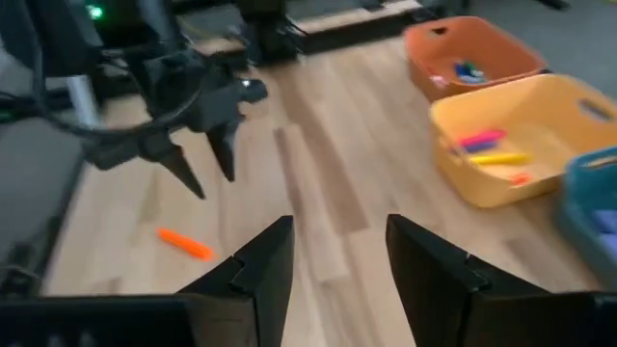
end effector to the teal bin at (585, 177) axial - 0.230 metres
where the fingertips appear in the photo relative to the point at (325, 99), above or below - Below
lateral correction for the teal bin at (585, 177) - Right
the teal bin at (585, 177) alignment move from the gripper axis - 0.296 metres to the right, 0.072 metres down
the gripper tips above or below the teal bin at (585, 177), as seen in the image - Below
